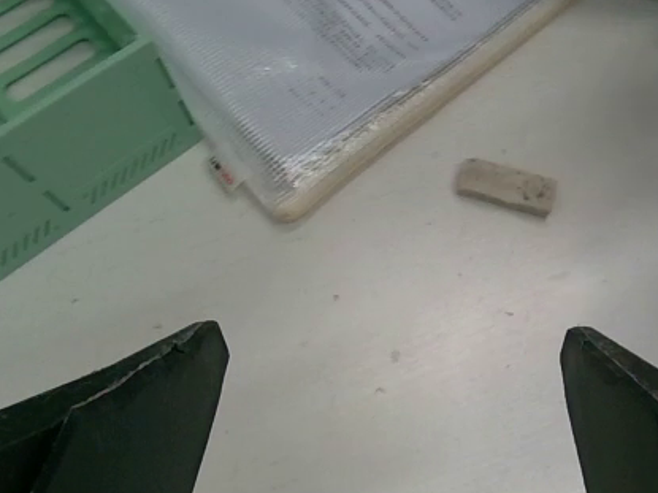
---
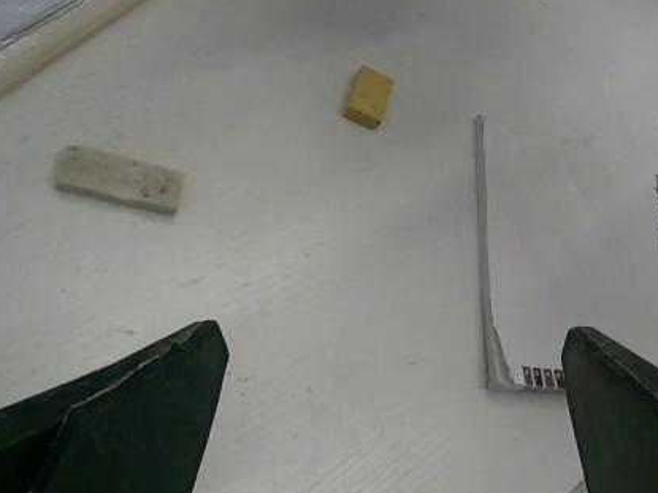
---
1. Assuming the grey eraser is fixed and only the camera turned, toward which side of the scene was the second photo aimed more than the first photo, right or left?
right
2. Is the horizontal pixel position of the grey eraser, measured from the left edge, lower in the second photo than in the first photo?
yes
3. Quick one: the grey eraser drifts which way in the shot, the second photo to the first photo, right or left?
right
